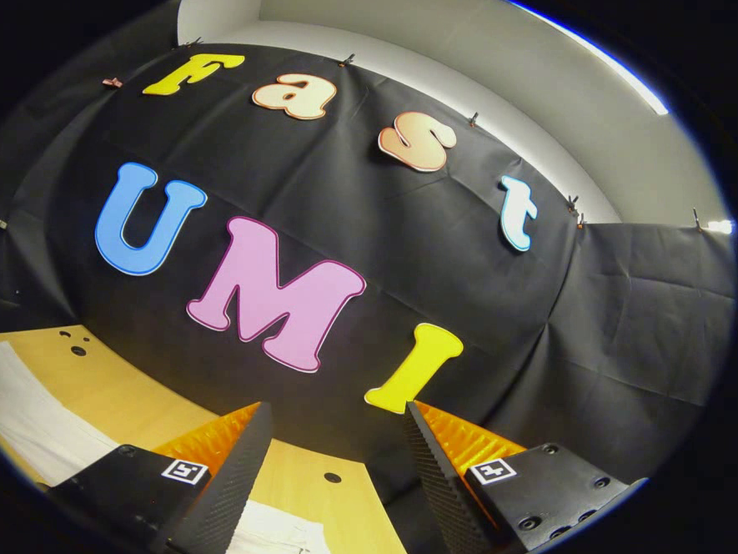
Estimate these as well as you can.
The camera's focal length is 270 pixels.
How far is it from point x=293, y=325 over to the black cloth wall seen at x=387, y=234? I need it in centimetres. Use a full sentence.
The black cloth wall seen at x=387, y=234 lies at a distance from point x=293, y=325 of about 34.4 cm.
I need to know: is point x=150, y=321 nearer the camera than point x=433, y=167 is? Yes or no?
Yes.
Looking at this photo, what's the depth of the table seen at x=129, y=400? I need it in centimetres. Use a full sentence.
Seen from the camera, the table seen at x=129, y=400 lies at a depth of 40.8 cm.
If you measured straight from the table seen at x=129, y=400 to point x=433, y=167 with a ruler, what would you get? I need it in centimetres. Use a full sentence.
A straight line from the table seen at x=129, y=400 to point x=433, y=167 would be 113.5 cm long.
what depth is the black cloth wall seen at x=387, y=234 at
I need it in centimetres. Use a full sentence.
The scene depth at the black cloth wall seen at x=387, y=234 is 66.8 cm.
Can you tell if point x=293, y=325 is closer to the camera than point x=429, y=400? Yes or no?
Yes.
